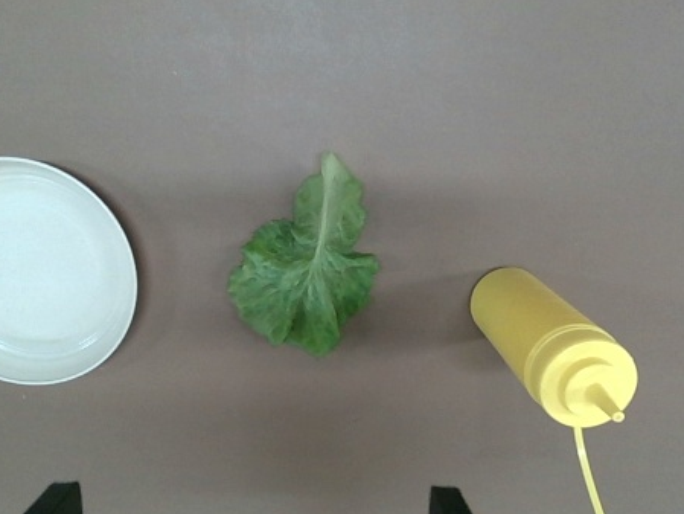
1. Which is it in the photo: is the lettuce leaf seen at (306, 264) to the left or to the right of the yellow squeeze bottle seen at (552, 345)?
Left.
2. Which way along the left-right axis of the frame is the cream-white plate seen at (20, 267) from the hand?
Left.
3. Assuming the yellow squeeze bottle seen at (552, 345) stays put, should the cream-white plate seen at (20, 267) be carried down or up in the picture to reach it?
Down.
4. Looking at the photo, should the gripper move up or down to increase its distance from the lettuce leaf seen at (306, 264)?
Down.
